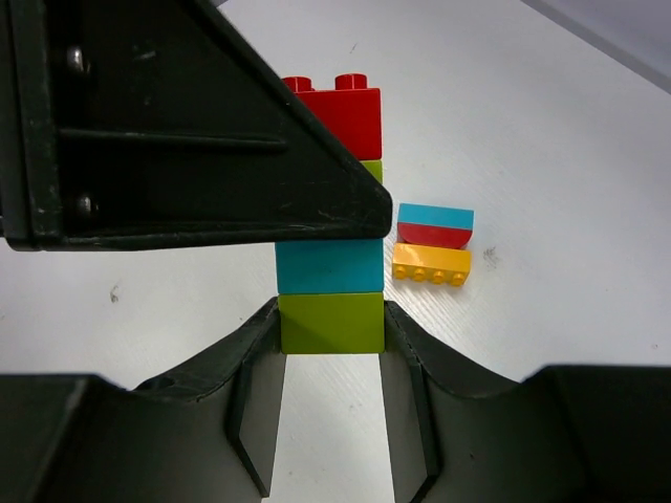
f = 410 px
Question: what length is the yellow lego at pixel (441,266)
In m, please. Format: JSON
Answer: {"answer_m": 0.062}

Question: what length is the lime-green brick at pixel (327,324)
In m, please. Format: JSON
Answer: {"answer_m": 0.030}

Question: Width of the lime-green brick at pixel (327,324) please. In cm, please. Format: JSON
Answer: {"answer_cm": 1.8}

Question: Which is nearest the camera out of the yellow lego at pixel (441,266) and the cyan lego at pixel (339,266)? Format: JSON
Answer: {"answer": "cyan lego"}

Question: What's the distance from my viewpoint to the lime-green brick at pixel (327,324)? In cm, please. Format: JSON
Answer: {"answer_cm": 12.3}

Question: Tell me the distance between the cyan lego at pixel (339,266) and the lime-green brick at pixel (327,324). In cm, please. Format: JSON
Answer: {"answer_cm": 1.8}

